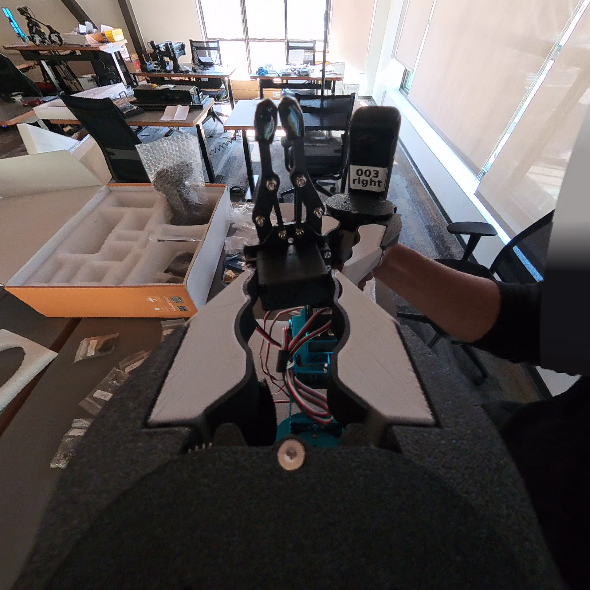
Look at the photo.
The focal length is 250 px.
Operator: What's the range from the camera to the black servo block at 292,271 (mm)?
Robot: 141 millimeters
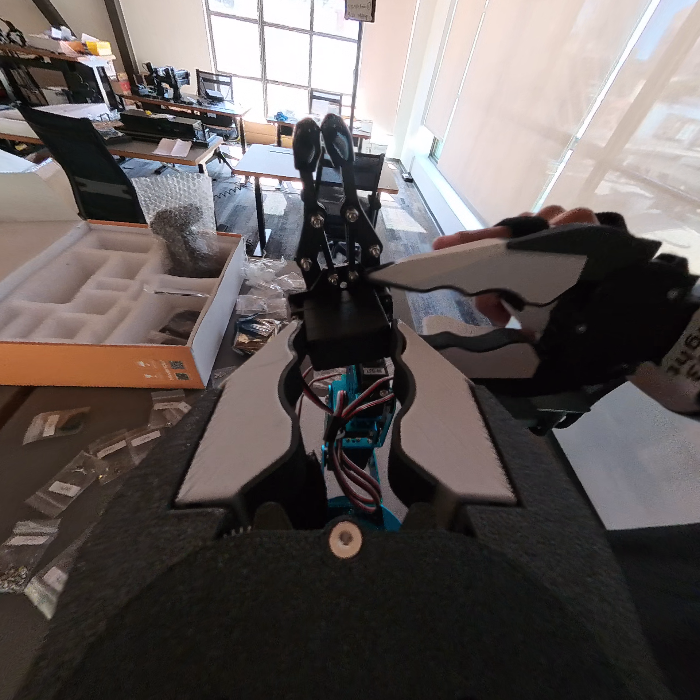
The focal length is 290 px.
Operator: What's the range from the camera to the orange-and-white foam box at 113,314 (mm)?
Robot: 425 millimeters
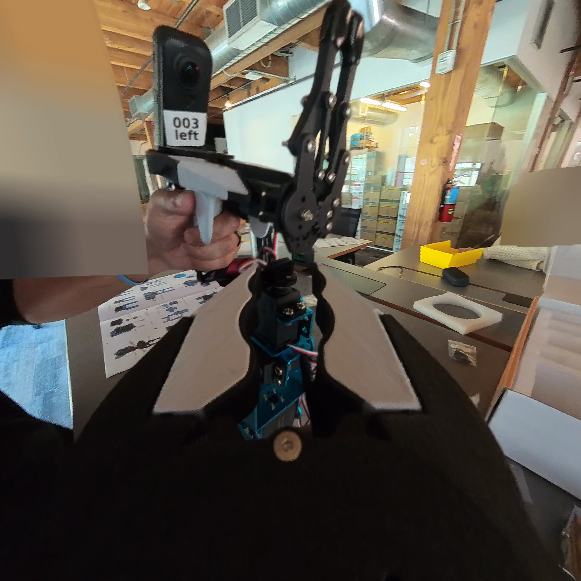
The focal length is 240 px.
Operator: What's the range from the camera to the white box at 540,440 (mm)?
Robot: 240 millimeters
